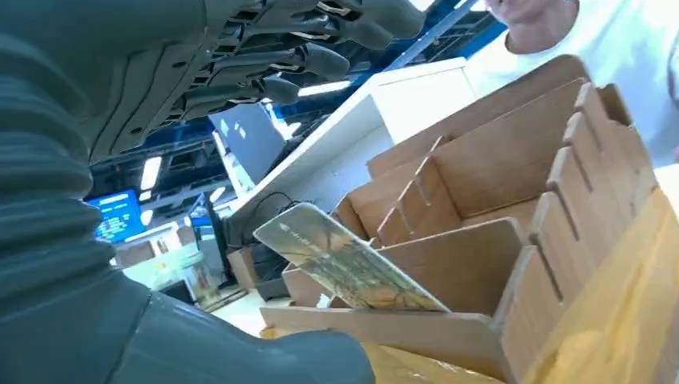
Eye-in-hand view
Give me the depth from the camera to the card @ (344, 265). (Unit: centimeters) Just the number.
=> 12.3
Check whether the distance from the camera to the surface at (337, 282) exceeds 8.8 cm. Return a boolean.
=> True
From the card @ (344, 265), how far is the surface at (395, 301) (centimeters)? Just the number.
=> 2.4
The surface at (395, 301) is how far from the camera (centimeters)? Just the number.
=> 12.6
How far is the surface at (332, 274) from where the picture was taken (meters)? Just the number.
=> 0.136
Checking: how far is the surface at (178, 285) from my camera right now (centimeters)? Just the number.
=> 113.9
